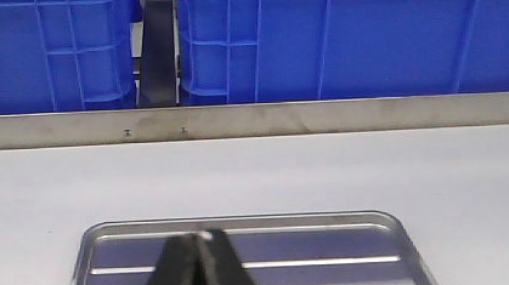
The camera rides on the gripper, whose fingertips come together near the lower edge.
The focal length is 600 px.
Looking at the image, how far left or right of the fingertips is the tray at (344, 277) in cm?
10.1 cm to the right.
Advance the TCP 10 cm along its approach direction: would it remain short of the tray at (344, 277)? Reply YES or NO.
YES.
